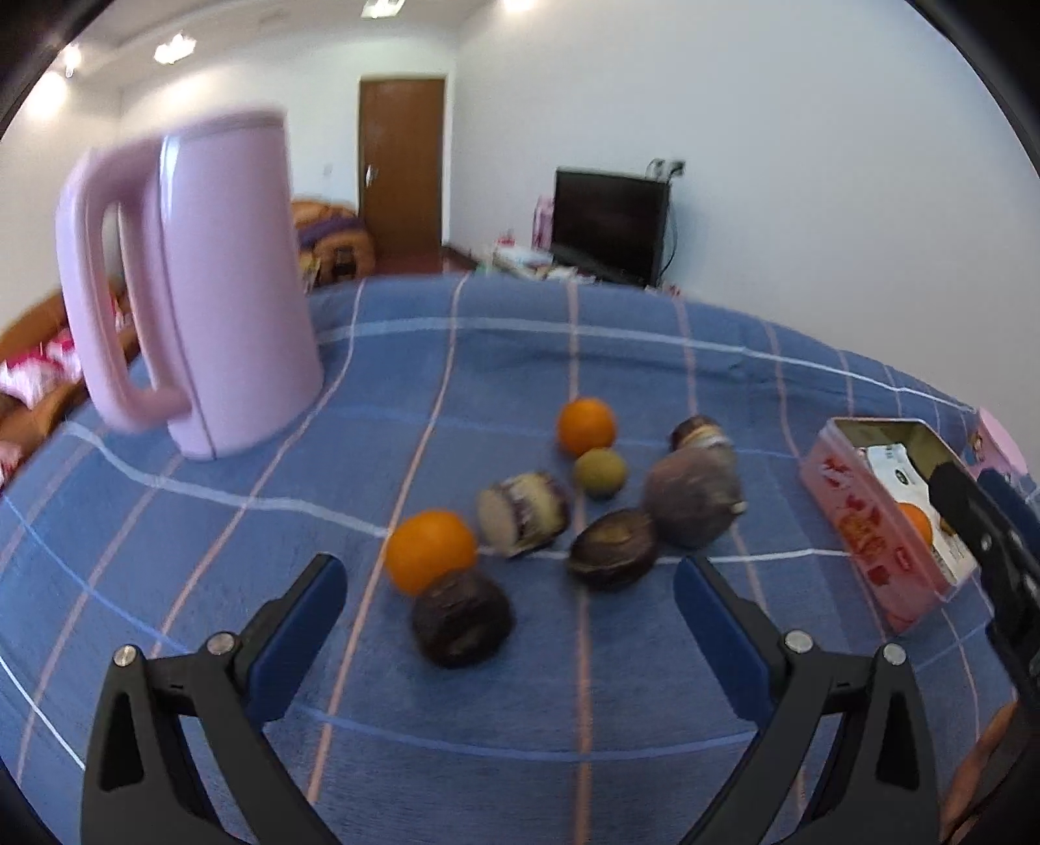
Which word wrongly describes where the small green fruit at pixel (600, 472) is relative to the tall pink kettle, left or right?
Left.

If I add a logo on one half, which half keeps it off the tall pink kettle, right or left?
Right.

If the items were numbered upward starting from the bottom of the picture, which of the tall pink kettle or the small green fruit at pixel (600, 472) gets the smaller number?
The small green fruit.

